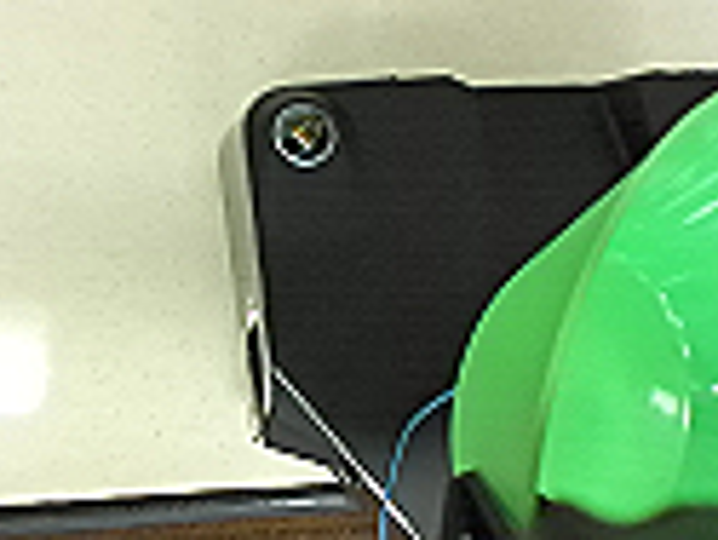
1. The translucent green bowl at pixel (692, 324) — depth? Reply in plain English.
It's roughly 18.6 cm from the lens.
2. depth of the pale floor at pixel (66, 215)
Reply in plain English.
73.6 cm, roughly.
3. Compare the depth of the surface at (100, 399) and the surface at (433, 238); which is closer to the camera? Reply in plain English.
the surface at (433, 238)
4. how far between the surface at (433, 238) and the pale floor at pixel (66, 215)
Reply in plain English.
Around 53.7 cm.
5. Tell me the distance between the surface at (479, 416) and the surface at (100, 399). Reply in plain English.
Roughly 69.2 cm in a straight line.
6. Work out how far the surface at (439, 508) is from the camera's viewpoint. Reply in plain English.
Somewhere near 41.6 cm.
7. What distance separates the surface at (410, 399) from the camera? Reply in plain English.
Around 43.3 cm.
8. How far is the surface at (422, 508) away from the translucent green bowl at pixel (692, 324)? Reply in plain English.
roughly 29.0 cm
